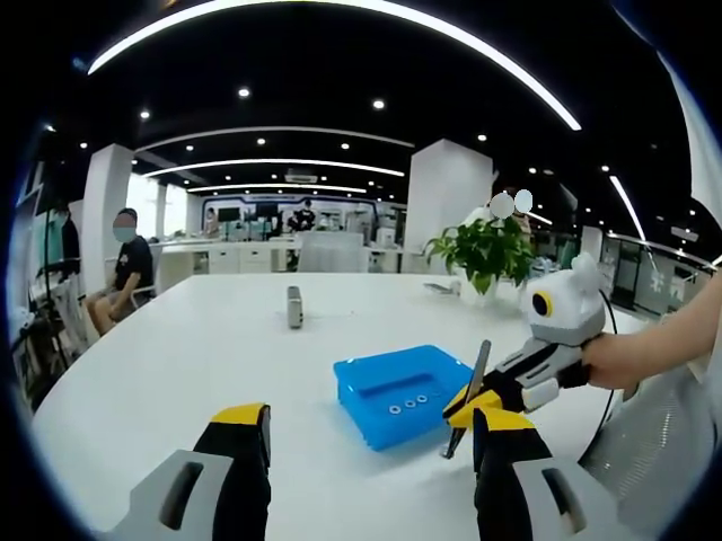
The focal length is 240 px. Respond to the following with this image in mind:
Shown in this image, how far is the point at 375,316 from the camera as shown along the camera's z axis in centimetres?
63.1

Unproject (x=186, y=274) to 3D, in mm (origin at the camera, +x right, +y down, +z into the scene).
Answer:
(-2533, -239, 2494)

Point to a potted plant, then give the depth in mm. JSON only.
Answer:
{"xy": [487, 250], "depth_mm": 664}

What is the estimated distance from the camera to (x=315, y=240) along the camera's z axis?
166.4cm

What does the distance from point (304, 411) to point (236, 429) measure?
0.218 meters

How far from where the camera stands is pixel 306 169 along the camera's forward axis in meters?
4.643

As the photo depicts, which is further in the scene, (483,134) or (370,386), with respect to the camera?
(483,134)

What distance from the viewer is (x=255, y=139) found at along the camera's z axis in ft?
10.344

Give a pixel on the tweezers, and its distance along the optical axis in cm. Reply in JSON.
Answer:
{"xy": [472, 389], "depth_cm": 17.8}

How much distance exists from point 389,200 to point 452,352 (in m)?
5.107

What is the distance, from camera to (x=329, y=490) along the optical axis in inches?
6.28

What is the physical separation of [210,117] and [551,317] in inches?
158.60

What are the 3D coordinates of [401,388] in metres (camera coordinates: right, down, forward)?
(0.040, 0.141, 0.327)

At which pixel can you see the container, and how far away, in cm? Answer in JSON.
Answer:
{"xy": [399, 389], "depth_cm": 32.5}

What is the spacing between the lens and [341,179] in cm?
479.2

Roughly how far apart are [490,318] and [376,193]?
4840 millimetres

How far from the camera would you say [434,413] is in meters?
0.233

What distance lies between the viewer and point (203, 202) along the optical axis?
460.2cm

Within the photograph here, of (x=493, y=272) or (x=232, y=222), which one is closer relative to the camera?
(x=493, y=272)

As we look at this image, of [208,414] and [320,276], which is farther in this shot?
[320,276]
